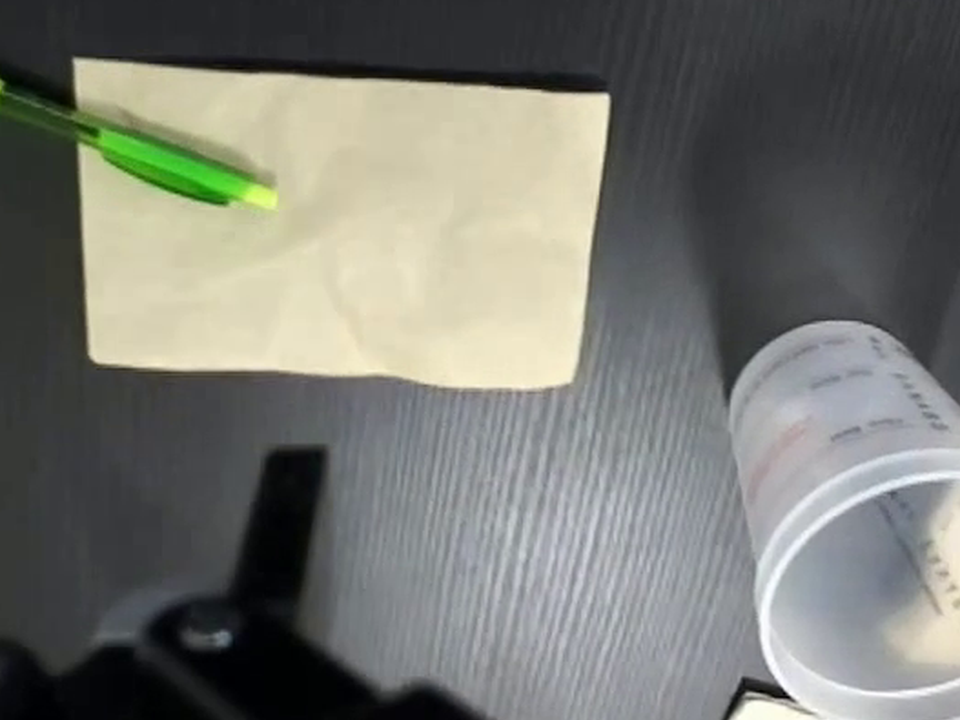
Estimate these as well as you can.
Q1. what depth is the tan paper sheet @ (403, 274) at
1: 178 millimetres 2: 280 millimetres 3: 440 millimetres 4: 113 millimetres
A1. 3: 440 millimetres

Q2. What's the physical length of the tan paper sheet @ (403, 274)?
1: 165 millimetres 2: 79 millimetres
A2. 1: 165 millimetres

Q3. Calculate the distance from the tan paper sheet @ (403, 274) to the slim green plastic pen @ (170, 164).
1: 83 millimetres 2: 217 millimetres 3: 134 millimetres
A3. 1: 83 millimetres

